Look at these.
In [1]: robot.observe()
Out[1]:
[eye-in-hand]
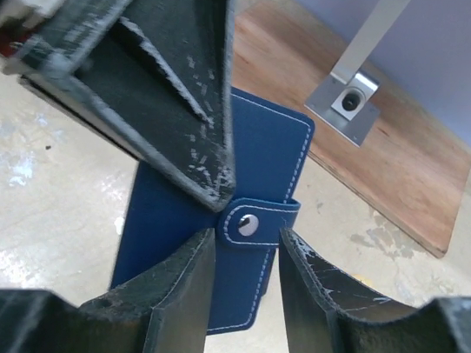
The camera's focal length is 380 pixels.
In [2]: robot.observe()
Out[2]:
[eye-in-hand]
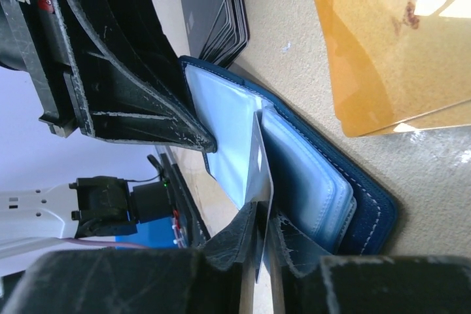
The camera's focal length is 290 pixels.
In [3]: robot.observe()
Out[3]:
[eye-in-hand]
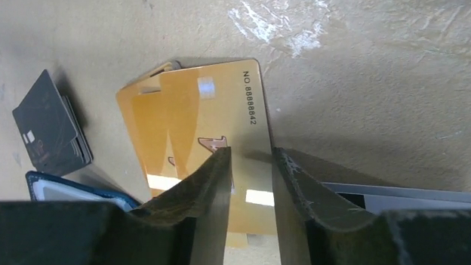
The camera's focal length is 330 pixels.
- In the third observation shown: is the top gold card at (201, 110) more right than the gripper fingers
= no
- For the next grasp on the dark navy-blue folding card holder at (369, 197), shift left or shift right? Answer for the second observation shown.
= right
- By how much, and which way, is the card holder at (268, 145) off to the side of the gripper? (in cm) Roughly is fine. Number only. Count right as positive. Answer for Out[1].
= +1
